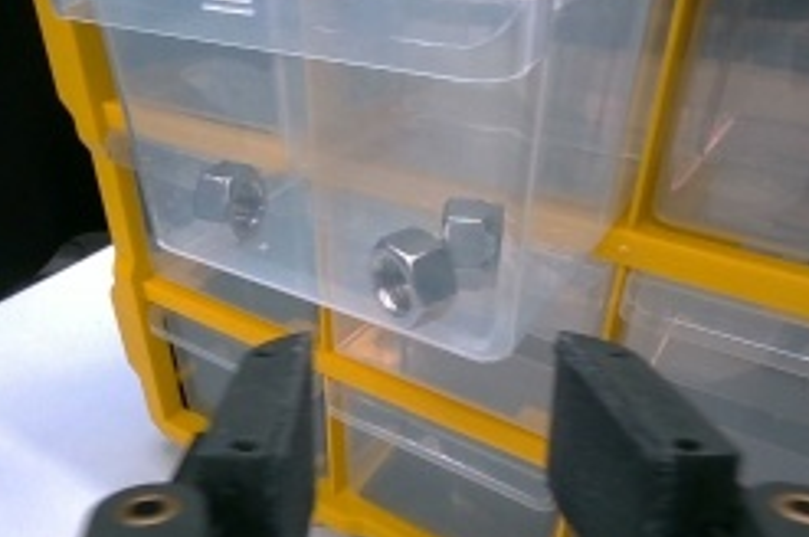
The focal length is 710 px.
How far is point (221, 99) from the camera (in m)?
0.164
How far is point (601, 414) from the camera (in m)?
0.085
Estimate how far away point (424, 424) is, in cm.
30.6
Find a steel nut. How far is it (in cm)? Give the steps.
Position in the image: (470, 227)
Edges: (473, 201), (473, 266)
Size in the image = 266 - 201 = 65 px
Real size ≈ 1.4 cm
Depth = focal length × real size / size in the image = 710 × 1.4 / 65 = 15.3 cm
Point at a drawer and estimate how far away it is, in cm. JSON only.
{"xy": [375, 99], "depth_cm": 14.2}
